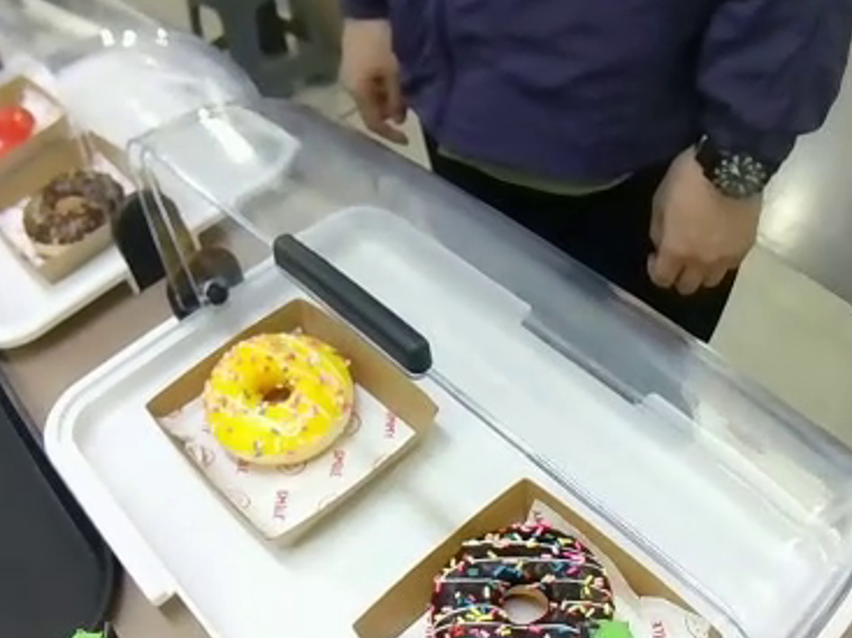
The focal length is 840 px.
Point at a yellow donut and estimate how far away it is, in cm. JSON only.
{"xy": [277, 395], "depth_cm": 52.7}
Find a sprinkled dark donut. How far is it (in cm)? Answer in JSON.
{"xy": [75, 205], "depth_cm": 67.4}
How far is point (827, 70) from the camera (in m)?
0.517
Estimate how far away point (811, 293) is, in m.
1.673
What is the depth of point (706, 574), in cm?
44.2
